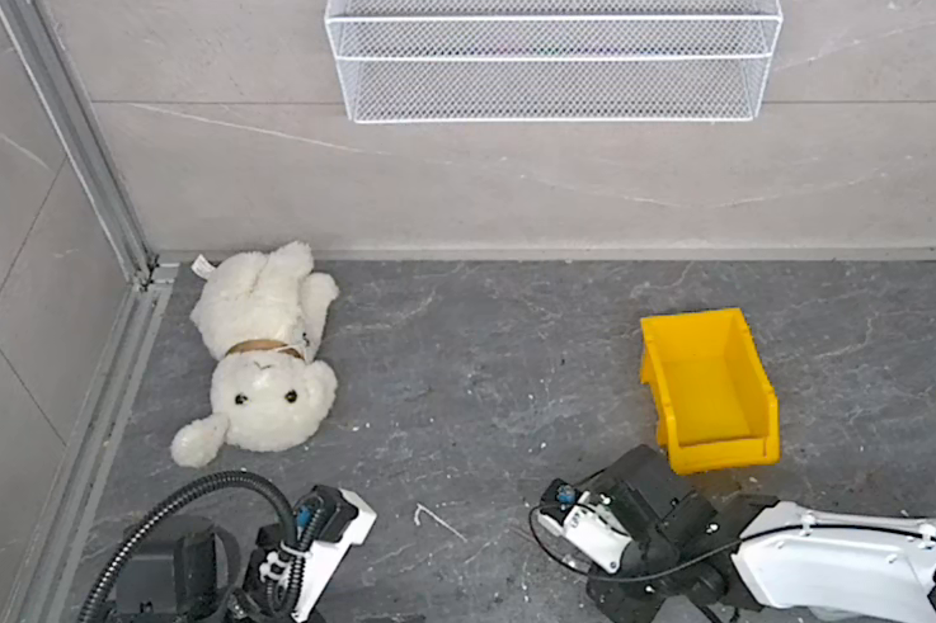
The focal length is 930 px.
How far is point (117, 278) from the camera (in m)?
1.244
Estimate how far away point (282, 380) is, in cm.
100.3
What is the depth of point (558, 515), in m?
0.843
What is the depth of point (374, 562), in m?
0.955
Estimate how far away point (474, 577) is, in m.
0.942
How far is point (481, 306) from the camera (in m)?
1.185
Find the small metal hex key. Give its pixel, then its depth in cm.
(441, 520), 98.8 cm
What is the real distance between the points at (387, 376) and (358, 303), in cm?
13.0
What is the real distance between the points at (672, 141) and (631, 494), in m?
0.538
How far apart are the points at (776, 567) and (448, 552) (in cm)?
41.9
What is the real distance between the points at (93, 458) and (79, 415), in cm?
10.0
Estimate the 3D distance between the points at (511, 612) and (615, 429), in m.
0.248
